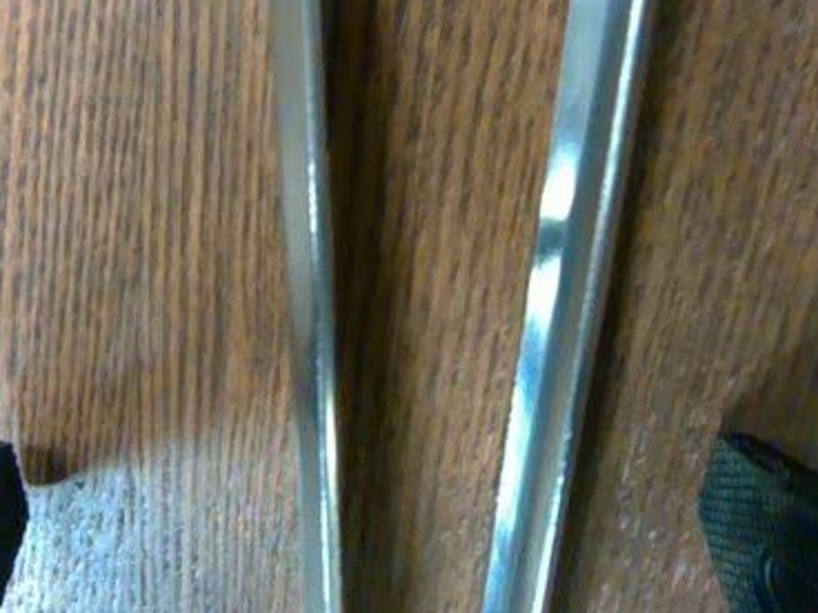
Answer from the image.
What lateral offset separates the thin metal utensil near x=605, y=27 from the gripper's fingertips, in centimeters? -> Right: 2.8 centimeters.
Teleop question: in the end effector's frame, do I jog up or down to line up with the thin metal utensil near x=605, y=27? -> Up.
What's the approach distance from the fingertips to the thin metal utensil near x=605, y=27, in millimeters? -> About 13 millimeters.
